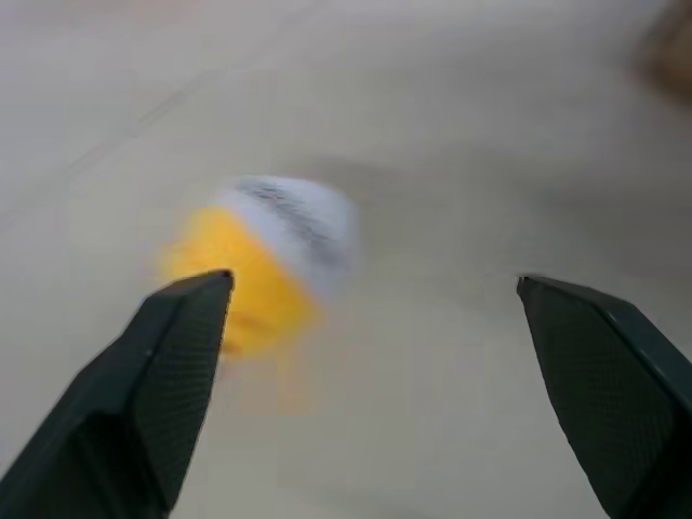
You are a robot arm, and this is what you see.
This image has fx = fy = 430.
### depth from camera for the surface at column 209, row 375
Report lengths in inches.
3.5 in from the camera.

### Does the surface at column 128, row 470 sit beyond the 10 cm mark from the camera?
Nope

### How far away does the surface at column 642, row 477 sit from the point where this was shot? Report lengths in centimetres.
Its depth is about 6.2 cm.

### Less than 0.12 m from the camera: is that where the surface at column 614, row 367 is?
Yep

